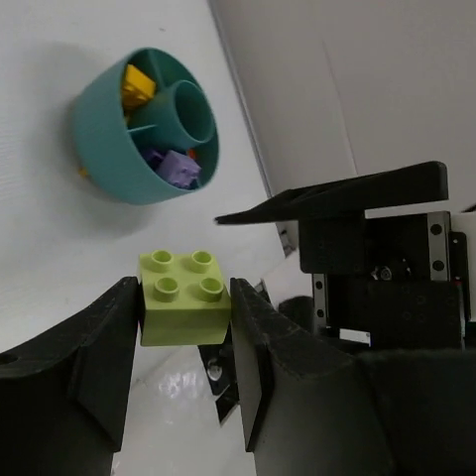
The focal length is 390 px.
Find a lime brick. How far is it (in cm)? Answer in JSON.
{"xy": [187, 299], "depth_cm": 13.6}
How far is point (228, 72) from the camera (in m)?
0.692
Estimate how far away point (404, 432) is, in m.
0.030
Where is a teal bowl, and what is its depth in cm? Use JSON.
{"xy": [106, 144], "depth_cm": 35.3}
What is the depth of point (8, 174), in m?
0.346
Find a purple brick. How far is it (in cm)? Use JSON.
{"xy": [178, 169], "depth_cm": 37.0}
